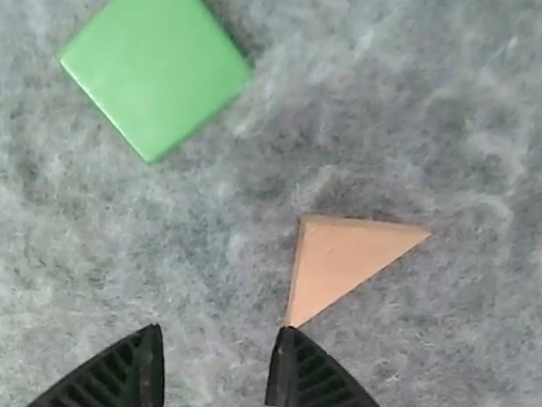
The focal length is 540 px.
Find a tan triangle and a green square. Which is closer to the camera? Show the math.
Tan triangle: pixel (340, 260), depth ≈ 15.1 cm
Green square: pixel (155, 61), depth ≈ 13.0 cm
Depths: 13.0 < 15.1
Closer: green square
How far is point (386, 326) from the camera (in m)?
0.17
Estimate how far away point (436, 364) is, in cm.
17.2
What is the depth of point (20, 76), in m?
0.14
